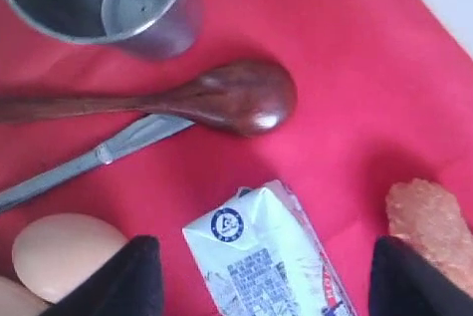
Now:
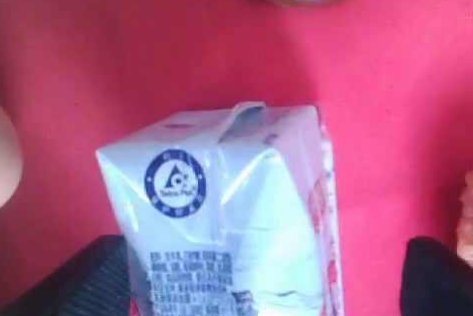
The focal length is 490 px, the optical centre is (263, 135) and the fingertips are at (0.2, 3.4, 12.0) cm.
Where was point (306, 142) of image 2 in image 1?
[280, 189]
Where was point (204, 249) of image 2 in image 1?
[252, 253]
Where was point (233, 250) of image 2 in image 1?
[266, 245]
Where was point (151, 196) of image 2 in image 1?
[217, 236]
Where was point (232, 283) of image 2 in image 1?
[272, 262]
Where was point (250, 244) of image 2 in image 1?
[272, 238]
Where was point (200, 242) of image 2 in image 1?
[249, 248]
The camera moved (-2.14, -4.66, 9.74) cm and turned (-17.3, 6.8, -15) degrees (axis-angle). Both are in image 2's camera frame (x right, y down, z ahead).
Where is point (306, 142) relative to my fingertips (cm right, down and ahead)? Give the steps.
Same point in image 1: (280, 189)
Lens distortion: small
Corrected for the turn = (280, 189) rotated by (17.3, -6.8, 15) degrees = (227, 36)
Parallax in y = 36 - 142 = -106 px
Pixels from centre = 36 - 135 = -99 px
Depth = (focal length * move down - pixels from centre * move ahead) / parallax = (490 * (-4.66) - (-99) * 9.74) / (-106) = (-2283.4 - (-964.26)) / (-106) = -1319.14 / (-106) = 12.4 cm
Right of the camera = (x - centre x) * depth / focal length = (306 - 263) * 12.4 / 490 = 1.1 cm
Down from the camera = (y - centre y) * depth / focal length = (142 - 135) * 12.4 / 490 = 0.2 cm
Offset = (right, down, depth) - fingertips = (1.1, 0.2, 12.4) - (0.2, 3.4, 12.0) = (0.9, -3.2, 0.4) cm
Between the fingers? no
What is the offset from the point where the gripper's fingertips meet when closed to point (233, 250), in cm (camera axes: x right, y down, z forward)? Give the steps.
Same point in image 1: (266, 245)
Lens distortion: small
Corrected for the turn = (266, 245) rotated by (17.3, -6.8, 15) degrees = (199, 86)
Parallax in y = 86 - 250 = -164 px
Pixels from centre = 86 - 135 = -49 px
Depth = (focal length * move down - pixels from centre * move ahead) / parallax = (490 * (-4.66) - (-49) * 9.74) / (-164) = (-2283.4 - (-477.26)) / (-164) = -1806.14 / (-164) = 11.0 cm
Right of the camera = (x - centre x) * depth / focal length = (233 - 263) * 11.0 / 490 = -0.7 cm
Down from the camera = (y - centre y) * depth / focal length = (250 - 135) * 11.0 / 490 = 2.6 cm
Offset = (right, down, depth) - fingertips = (-0.7, 2.6, 11.0) - (0.2, 3.4, 12.0) = (-0.9, -0.8, -1.0) cm
Between the fingers? maybe
